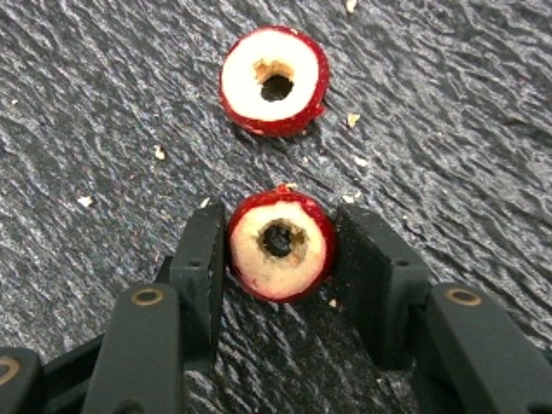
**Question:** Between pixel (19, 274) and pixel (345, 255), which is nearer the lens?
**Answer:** Going with pixel (345, 255).

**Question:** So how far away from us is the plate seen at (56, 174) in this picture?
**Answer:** Looks like 0.118 m.

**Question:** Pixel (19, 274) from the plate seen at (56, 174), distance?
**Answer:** Roughly 0.034 m in a straight line.

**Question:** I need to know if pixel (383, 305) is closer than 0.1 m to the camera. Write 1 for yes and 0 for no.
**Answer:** 1

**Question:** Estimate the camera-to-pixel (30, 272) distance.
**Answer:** That's 0.116 m.

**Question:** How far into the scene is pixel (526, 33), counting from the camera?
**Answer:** I'd estimate 0.105 m.

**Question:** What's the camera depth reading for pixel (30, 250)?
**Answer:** Depth: 0.116 m.

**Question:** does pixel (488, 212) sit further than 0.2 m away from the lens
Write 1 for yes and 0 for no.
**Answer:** 0

